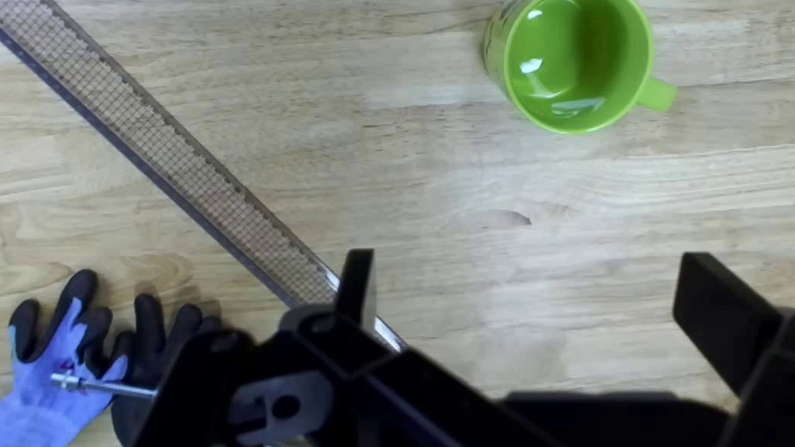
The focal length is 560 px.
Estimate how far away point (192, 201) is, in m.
0.43
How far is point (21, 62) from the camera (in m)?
0.40
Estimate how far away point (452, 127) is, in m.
0.42
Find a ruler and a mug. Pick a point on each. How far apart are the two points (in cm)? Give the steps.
Ruler: at (122, 109), depth ≈ 41.0 cm
Mug: at (583, 62), depth ≈ 40.3 cm
Gap across the image ≈ 33.5 cm
Depth gap = 41.0 - 40.3 = 0.7 cm
Total distance = √(gap across the image² + depth gap²) = √(33.5² + 0.7²) = 33.5 cm
